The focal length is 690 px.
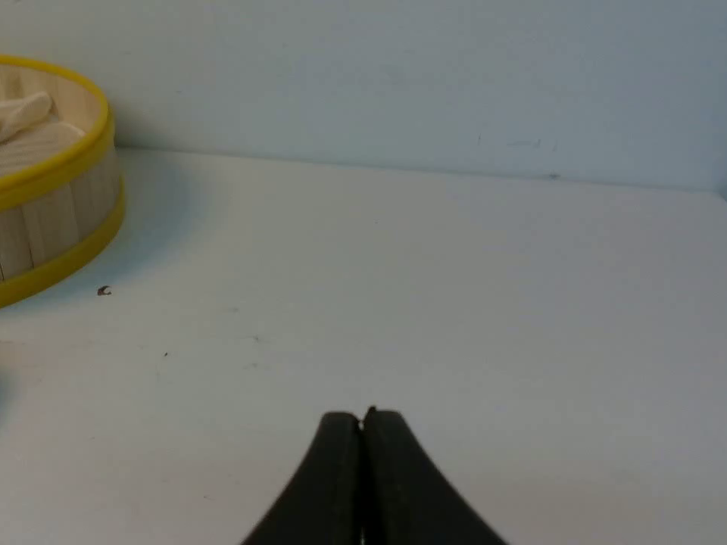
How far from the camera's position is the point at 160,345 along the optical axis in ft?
1.18

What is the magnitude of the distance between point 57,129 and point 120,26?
0.09 metres

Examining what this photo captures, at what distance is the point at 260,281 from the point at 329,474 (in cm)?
33.0

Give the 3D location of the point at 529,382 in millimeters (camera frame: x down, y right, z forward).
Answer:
(55, 83, 347)

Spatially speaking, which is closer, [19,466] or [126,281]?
[19,466]

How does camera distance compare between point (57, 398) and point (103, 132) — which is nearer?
point (57, 398)

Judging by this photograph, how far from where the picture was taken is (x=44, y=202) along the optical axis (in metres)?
0.37

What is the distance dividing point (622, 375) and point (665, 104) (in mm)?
249

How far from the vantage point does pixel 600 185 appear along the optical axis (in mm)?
541

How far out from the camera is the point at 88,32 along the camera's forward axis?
523 millimetres

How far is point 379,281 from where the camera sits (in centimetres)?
41.9

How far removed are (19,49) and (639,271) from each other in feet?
1.59

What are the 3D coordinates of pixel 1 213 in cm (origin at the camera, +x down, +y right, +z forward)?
(-3.1, -18.6, 35.0)

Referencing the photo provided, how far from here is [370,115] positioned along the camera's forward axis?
541mm

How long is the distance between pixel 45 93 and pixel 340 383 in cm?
35.4

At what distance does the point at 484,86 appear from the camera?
516 millimetres

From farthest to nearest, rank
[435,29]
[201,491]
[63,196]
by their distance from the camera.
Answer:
[435,29] → [63,196] → [201,491]

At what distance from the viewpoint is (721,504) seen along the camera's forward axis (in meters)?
0.29

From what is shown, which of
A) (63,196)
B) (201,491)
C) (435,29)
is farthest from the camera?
(435,29)

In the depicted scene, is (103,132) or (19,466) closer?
(19,466)

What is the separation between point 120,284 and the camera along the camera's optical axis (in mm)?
407

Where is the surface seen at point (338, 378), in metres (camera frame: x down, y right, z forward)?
(0.054, -0.012, 0.344)

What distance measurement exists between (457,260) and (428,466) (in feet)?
1.16
